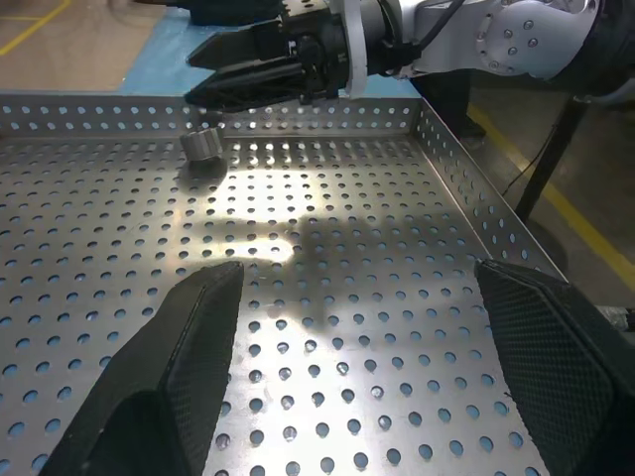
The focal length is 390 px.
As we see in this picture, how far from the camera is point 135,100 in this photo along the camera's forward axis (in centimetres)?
36.0

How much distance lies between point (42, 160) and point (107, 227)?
125mm

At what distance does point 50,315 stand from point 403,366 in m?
0.199

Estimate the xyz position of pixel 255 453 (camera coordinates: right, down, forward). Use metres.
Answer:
(-0.028, 0.095, 0.172)

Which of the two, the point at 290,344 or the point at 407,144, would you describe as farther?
the point at 407,144

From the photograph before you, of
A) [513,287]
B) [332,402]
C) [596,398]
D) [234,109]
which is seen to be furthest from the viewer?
[234,109]

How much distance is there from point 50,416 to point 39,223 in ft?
0.504

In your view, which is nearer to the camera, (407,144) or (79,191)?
(79,191)

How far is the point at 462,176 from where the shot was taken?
314 millimetres

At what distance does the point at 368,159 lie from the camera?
360 mm

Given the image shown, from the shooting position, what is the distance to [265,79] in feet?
0.831

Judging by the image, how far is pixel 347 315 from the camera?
0.229m

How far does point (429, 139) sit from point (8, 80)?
19.11 inches

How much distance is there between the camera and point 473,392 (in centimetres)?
19.7

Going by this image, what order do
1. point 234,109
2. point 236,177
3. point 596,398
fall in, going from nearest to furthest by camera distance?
point 596,398 → point 234,109 → point 236,177

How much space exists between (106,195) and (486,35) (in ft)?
0.974

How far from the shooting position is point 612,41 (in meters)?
0.245

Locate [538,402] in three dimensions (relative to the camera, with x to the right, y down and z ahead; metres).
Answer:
(0.043, 0.031, 0.075)

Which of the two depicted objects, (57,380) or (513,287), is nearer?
(513,287)

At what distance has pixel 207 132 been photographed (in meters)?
0.332

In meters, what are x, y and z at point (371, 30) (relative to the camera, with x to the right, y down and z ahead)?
(0.035, -0.138, 0.251)

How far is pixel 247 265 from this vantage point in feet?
0.834

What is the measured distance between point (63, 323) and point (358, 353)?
16.5 cm
